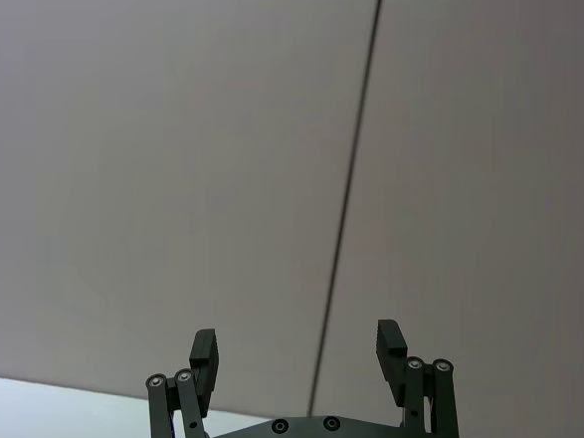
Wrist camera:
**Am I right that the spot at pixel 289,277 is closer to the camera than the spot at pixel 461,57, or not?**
No

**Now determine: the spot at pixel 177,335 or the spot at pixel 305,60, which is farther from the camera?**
The spot at pixel 177,335

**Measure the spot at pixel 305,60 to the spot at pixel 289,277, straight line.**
20.3 centimeters

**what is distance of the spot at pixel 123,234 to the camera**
39.0 centimeters

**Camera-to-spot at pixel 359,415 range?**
41.7 centimeters

